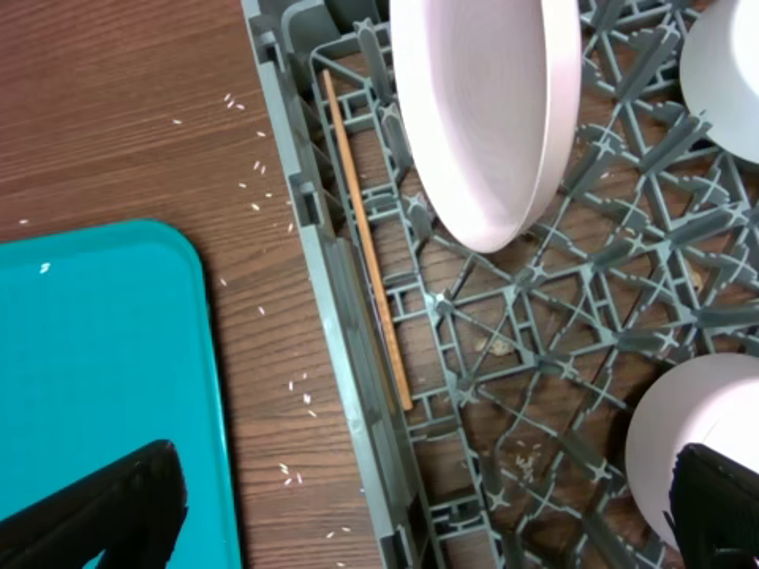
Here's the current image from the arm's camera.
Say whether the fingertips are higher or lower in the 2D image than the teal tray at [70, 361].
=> Lower
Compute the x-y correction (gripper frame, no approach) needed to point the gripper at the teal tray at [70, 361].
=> 26.2 cm to the left, 13.6 cm down
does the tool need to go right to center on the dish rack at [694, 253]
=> Yes
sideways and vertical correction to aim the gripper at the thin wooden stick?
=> 7.2 cm to the left, 5.4 cm up
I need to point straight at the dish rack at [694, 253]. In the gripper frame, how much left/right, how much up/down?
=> 17.3 cm to the right, 4.9 cm down
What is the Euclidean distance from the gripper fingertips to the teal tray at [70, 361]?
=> 38.2 cm
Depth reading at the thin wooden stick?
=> 35.9 cm
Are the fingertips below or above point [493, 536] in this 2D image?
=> Above
